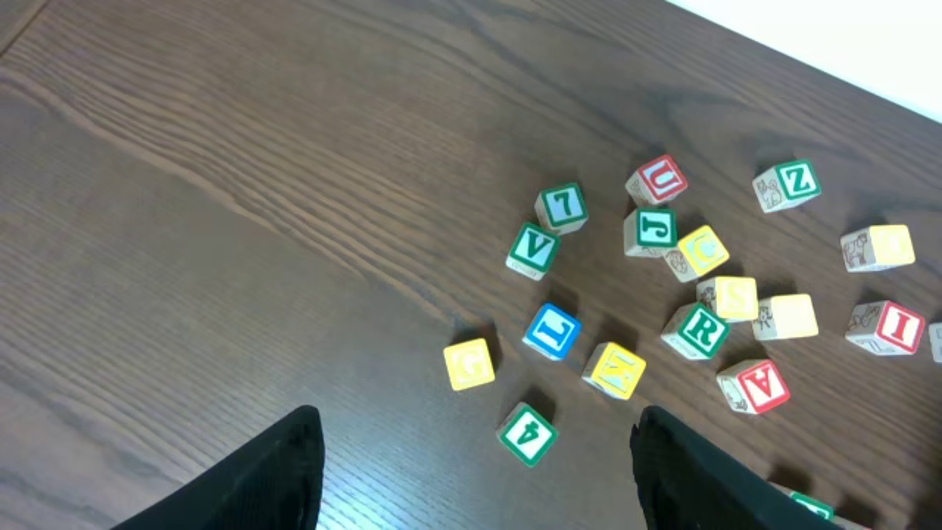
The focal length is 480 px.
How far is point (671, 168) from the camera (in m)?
0.365
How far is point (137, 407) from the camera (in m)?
0.349
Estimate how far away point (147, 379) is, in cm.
35.3
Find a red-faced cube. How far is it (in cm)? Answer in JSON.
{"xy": [655, 184], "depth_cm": 36.2}
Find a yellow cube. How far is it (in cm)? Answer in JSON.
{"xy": [468, 365], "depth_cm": 33.0}
